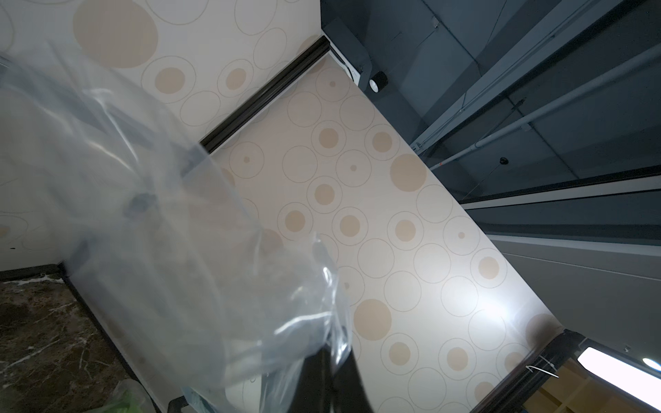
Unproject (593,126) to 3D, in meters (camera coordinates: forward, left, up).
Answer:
(1.744, -2.015, 0.562)

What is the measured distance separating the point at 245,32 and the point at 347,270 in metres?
0.594

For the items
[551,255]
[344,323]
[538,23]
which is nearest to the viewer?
[344,323]

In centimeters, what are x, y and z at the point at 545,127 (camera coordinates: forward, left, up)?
(201.3, -190.7, 64.2)

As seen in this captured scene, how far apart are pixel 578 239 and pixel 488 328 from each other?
2.062m

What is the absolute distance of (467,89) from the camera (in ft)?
7.646

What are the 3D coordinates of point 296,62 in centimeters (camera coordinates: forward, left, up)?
(67.3, 9.1, 39.2)

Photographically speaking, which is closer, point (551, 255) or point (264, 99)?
point (264, 99)

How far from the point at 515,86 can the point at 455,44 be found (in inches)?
25.15

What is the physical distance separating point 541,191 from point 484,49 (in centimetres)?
124.4

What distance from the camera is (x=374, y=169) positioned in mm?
672

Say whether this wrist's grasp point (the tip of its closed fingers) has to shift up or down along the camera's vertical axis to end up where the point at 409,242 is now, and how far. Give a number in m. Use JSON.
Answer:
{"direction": "down", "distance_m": 0.048}

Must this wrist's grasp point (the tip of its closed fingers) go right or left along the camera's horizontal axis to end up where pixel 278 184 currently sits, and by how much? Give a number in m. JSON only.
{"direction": "left", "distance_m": 0.144}

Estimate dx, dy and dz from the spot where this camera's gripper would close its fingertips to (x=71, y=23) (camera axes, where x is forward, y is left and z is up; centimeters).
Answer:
(21.3, 34.3, 27.9)

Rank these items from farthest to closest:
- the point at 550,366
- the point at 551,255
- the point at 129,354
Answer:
the point at 551,255, the point at 129,354, the point at 550,366

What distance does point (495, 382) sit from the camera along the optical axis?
63.1 cm

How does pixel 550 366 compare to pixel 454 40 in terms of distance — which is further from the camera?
pixel 454 40

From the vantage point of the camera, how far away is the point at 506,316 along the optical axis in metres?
0.643

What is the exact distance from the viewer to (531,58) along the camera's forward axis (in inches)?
64.12

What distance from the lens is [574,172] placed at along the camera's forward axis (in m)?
2.033

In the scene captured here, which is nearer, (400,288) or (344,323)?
(344,323)

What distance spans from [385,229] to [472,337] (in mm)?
366

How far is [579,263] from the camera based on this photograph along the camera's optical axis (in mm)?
1896

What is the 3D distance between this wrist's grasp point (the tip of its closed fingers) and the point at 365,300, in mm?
602

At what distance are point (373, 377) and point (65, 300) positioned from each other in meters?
0.808

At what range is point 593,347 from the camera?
54.0 cm

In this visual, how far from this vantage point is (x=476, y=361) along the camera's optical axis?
0.636 metres
